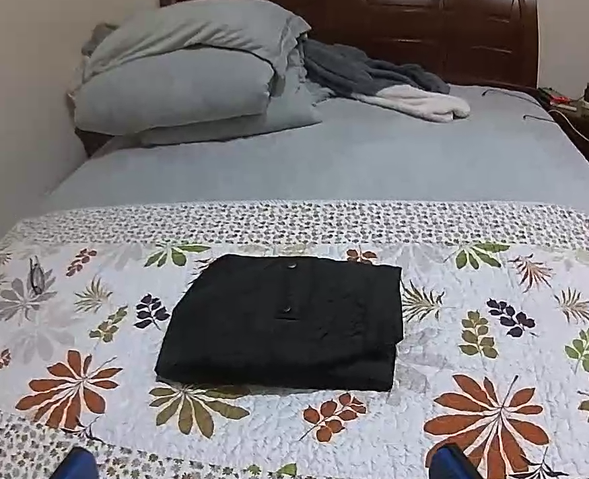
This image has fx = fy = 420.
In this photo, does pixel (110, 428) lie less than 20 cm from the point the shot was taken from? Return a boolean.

False

